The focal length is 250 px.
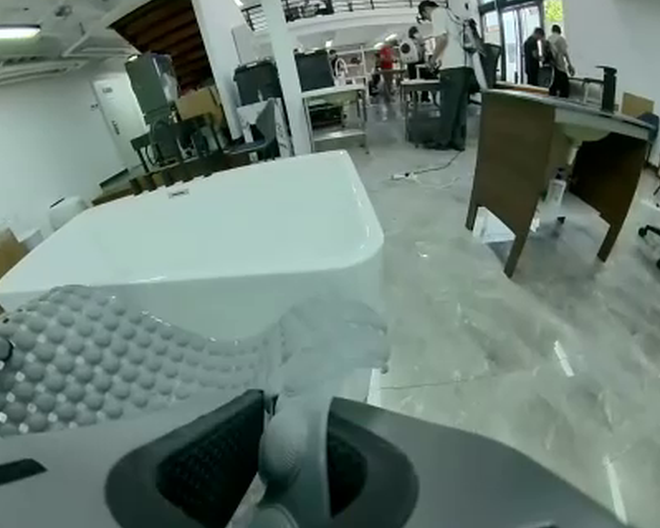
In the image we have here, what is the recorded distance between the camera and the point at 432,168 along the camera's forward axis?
2.307 metres

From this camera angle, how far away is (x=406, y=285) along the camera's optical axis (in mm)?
1122

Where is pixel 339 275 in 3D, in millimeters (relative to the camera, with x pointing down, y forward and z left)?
(18, 386, -16)

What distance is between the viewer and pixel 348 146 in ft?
10.384

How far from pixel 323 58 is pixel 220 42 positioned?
4.944 feet

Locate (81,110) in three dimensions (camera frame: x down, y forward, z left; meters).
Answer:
(-2.741, 2.515, 4.060)

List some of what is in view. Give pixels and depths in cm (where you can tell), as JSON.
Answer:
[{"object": "mat", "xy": [110, 341]}, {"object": "bathtub", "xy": [225, 237], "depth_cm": 99.0}]

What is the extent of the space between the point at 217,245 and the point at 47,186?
3775 mm

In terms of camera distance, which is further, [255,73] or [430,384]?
[255,73]

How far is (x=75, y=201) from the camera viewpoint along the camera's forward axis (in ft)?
7.260

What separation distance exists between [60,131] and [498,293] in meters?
5.393

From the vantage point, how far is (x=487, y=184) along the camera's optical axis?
1.168m

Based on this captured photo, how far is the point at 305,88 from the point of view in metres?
2.717

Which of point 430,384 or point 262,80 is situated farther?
point 262,80

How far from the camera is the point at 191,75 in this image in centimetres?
325.9

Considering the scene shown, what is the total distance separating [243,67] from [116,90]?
3.376m

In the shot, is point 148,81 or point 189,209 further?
point 148,81

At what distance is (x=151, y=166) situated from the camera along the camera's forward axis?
2.792 metres
